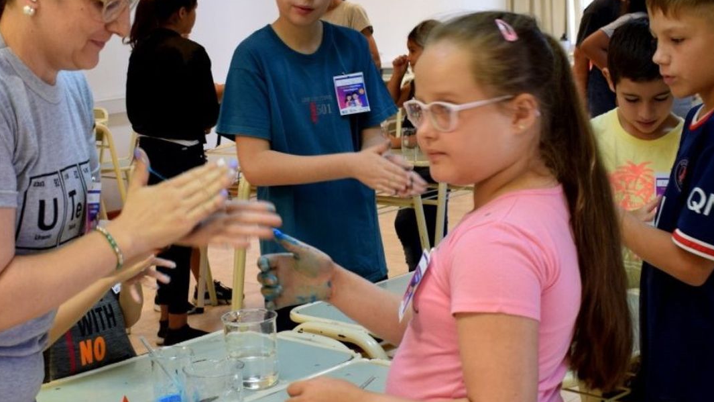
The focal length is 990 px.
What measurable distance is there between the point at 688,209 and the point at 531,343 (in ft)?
2.46

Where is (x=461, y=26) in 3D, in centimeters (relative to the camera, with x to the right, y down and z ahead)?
(14, -23, 134)

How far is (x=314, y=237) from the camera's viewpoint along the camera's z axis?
246 cm

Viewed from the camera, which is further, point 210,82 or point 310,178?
point 210,82

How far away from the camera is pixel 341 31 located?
258 centimetres

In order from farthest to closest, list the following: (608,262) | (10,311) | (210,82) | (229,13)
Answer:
(229,13), (210,82), (608,262), (10,311)

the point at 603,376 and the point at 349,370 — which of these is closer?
the point at 603,376

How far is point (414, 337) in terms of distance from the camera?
136 cm

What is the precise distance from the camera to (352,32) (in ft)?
8.55

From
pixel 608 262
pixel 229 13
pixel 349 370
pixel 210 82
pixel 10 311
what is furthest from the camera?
pixel 229 13

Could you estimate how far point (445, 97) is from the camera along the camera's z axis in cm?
131

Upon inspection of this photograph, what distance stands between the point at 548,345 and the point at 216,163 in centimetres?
49

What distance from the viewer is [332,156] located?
7.20 feet

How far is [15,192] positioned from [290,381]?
100 centimetres

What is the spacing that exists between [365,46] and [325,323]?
0.73 metres

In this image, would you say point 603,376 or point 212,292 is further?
point 212,292

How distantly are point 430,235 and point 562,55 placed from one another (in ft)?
12.0

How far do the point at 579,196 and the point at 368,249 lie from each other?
3.95 ft

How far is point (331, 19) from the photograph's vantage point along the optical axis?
5.47 m

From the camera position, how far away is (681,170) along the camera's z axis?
1908mm

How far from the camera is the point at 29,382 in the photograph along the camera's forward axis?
4.35 feet

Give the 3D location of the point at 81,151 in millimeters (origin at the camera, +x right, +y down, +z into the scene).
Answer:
(-396, -71, 1406)

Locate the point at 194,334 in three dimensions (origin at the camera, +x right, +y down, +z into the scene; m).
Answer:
(-0.77, 0.64, 4.70)
